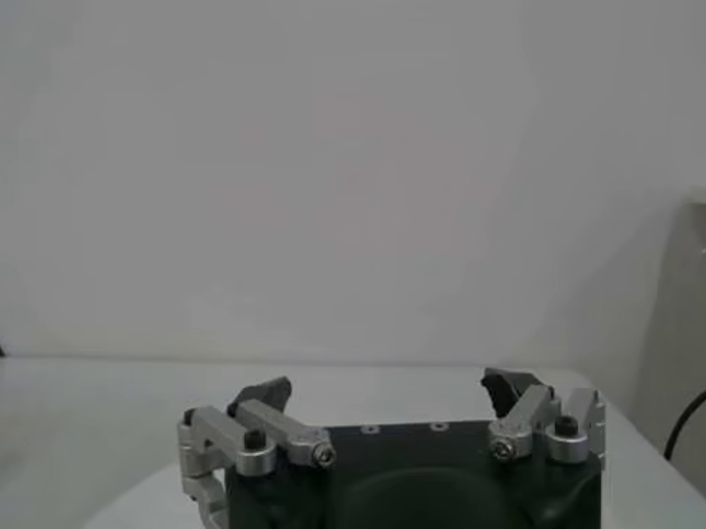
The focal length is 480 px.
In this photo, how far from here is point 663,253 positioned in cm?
53.9

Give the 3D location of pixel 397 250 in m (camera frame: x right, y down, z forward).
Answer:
(0.052, -0.016, 0.556)

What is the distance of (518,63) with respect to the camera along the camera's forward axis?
19.75 inches

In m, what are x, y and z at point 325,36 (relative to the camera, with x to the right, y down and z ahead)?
(-0.029, -0.242, 0.506)

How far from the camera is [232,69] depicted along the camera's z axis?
52.0 cm

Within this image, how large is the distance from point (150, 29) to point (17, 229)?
0.938ft

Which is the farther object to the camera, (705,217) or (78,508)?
(705,217)

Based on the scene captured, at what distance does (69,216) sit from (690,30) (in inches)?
28.25

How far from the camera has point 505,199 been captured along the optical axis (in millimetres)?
535

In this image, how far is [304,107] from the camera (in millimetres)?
524

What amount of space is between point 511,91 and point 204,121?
338 mm

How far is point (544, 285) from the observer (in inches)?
21.90

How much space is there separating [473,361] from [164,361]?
0.390m

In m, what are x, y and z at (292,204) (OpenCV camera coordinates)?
(-0.069, -0.068, 0.550)

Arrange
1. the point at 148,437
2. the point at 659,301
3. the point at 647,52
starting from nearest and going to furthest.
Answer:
1. the point at 148,437
2. the point at 647,52
3. the point at 659,301

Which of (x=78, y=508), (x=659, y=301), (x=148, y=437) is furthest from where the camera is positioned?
(x=659, y=301)

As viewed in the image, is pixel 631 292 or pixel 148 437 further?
pixel 631 292

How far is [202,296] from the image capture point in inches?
22.92

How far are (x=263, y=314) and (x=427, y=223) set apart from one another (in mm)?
226

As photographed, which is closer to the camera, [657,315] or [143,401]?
[143,401]

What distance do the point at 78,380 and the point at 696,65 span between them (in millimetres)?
765

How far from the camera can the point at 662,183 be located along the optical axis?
0.522 metres

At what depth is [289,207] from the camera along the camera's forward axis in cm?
55.1
